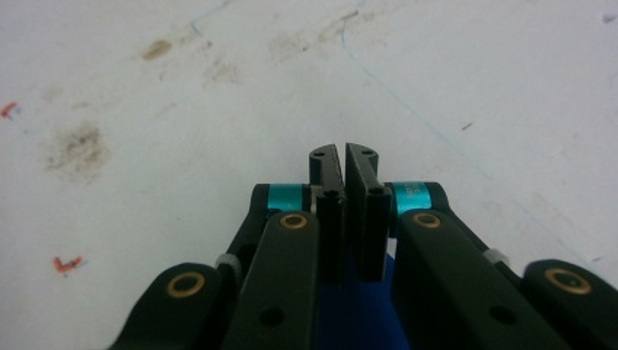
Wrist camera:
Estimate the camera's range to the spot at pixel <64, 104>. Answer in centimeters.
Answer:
~16.2 centimeters.
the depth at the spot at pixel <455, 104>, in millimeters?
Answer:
~142 millimeters.
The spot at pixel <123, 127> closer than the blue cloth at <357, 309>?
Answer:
No.
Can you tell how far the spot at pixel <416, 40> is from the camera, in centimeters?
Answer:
~16.1 centimeters.
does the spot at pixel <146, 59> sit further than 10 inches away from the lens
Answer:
No.
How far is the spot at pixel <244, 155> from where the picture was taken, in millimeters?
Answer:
~139 millimeters.
